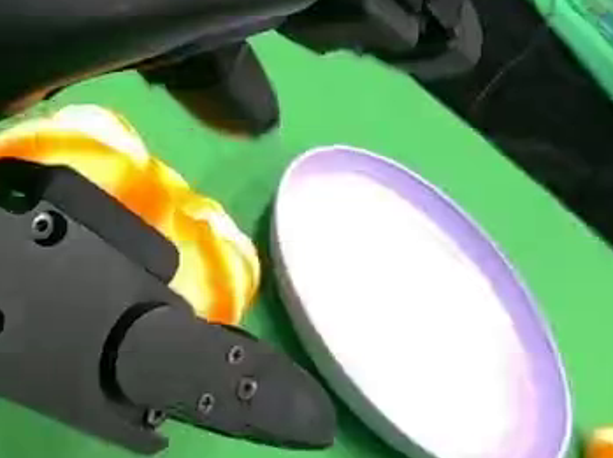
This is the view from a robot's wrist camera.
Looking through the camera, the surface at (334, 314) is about 326 mm away.
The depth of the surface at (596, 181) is 1077 mm.
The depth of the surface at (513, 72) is 1033 mm.
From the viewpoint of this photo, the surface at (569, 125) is 1049 mm away.
